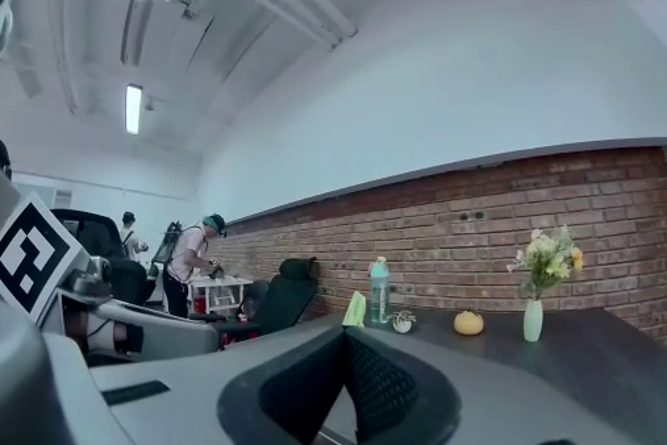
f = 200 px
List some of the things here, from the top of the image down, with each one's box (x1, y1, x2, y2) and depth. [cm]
- blue water bottle: [370, 257, 391, 325], 78.0 cm
- black office chair: [212, 258, 317, 341], 124.7 cm
- white table: [188, 275, 253, 313], 180.7 cm
- yellow pumpkin: [454, 311, 484, 336], 57.0 cm
- small white potted plant: [392, 311, 416, 333], 64.7 cm

